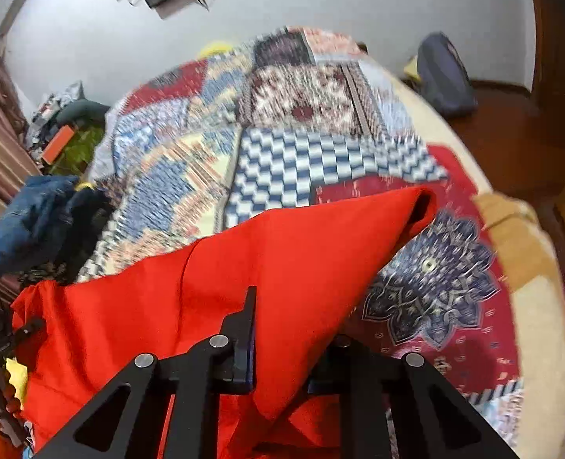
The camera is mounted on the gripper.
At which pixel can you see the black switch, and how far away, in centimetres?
not found
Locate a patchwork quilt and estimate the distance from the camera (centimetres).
(290, 164), 26 cm
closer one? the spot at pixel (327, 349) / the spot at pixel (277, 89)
the spot at pixel (327, 349)
